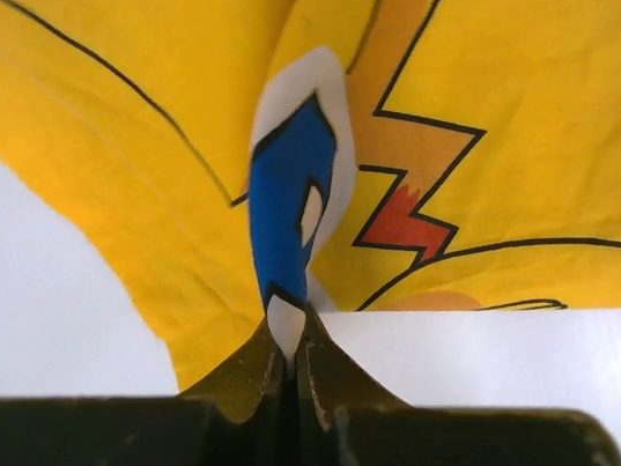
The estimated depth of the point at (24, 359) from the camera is 258 mm.
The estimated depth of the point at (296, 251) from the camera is 116 mm.
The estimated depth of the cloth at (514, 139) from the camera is 129 mm.
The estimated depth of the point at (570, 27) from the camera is 112 mm.
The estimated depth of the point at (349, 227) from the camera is 154 mm.
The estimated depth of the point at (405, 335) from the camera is 179 mm.
